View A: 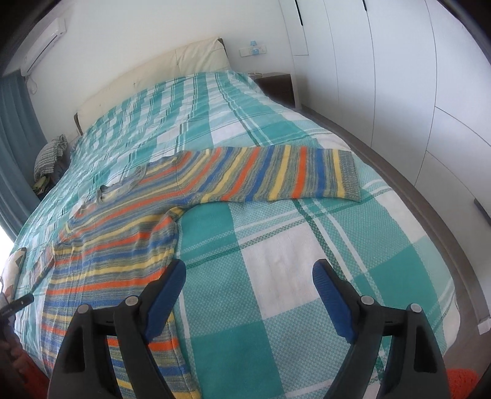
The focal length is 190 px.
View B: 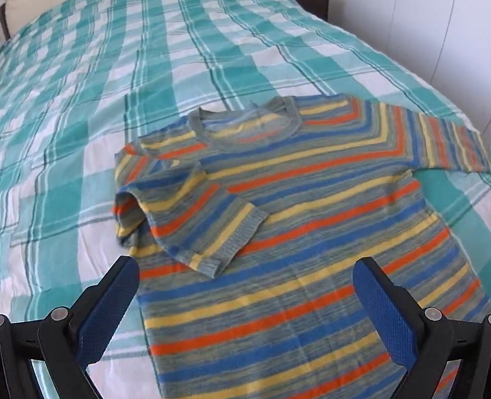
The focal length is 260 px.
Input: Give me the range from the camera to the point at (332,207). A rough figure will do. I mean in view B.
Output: 29cm
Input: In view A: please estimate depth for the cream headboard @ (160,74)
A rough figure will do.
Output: 119cm
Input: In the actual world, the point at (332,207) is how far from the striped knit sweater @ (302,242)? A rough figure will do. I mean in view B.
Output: 6cm
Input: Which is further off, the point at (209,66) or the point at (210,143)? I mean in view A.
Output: the point at (209,66)
